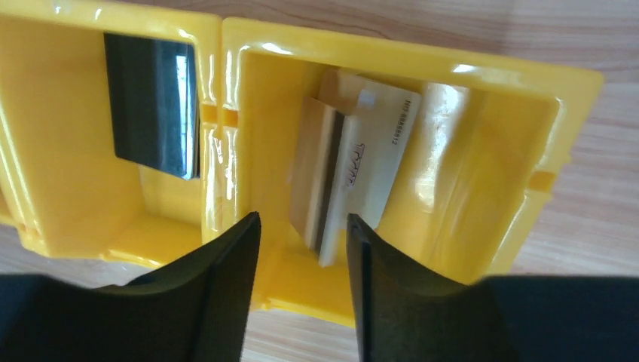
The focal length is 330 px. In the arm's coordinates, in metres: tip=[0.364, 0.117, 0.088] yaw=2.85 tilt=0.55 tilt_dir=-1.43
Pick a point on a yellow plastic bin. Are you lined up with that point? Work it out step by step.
Yellow plastic bin: pixel (92, 207)
Spot straight below the gripper: (319, 195)
Error right in the picture ~ -0.149 m
Error up in the picture ~ -0.021 m
Picture right, in the arm's axes = (cos(yaw), sin(yaw)) = (cos(2.85), sin(2.85)) = (-0.958, 0.287)
Picture up, in the arm's axes = (-sin(yaw), cos(yaw)) = (-0.287, -0.958)
Move = error right * picture right + error up * picture up = -0.149 * (-0.958, 0.287) + (-0.021) * (-0.287, -0.958) = (0.149, -0.023) m
Target = tip + move = (0.364, 0.117) + (0.149, -0.023) = (0.513, 0.094) m
Length of the move = sqrt(0.149**2 + (-0.023)**2) = 0.151 m
Lined up (within 0.02 m)? 0.151 >= 0.02, so no
